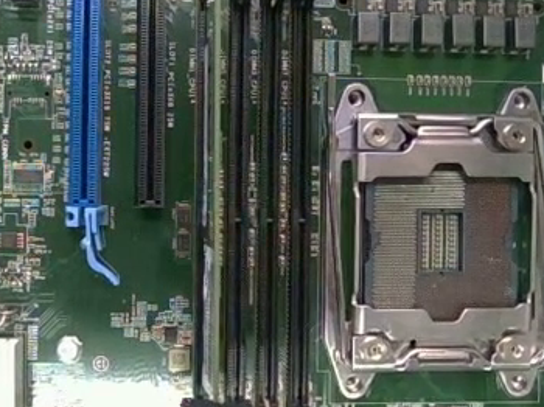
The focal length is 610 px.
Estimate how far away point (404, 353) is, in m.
0.199
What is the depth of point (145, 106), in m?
0.199
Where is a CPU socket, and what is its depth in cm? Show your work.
Location: (445, 278)
Edges: (446, 115), (446, 368)
Apparent span = 368 - 115 = 253 px
Physical span ≈ 8.3 cm
Depth = focal length · physical span / apparent span = 610 · 8.3 / 253 = 20.0 cm
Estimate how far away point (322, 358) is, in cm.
20.2
